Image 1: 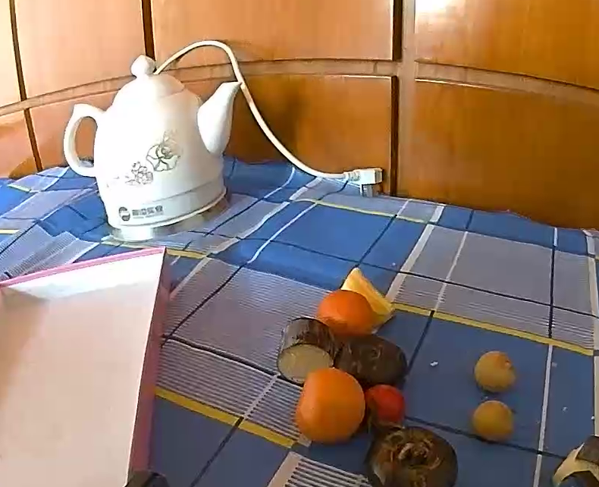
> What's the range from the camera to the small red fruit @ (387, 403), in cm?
24.3
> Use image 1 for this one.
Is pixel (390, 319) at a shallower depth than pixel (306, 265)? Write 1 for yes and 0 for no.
1
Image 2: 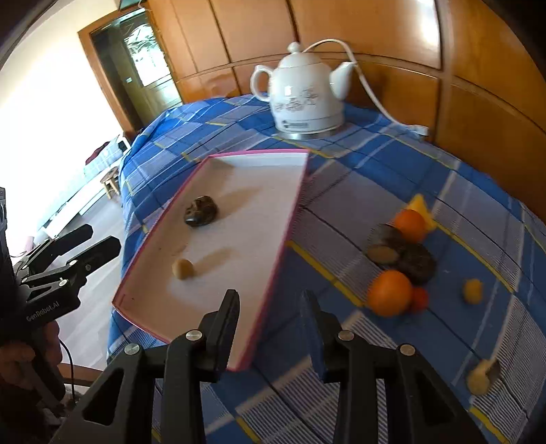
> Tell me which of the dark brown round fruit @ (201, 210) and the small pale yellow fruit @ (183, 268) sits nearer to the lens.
small pale yellow fruit
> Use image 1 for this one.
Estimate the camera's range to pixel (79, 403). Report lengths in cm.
27.8
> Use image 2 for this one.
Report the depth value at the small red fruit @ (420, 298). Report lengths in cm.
14.6
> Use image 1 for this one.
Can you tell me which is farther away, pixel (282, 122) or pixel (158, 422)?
pixel (282, 122)
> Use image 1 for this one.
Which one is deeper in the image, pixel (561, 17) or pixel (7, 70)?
pixel (7, 70)
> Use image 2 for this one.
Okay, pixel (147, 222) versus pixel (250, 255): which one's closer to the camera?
pixel (250, 255)
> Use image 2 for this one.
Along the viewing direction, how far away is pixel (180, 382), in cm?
4.6
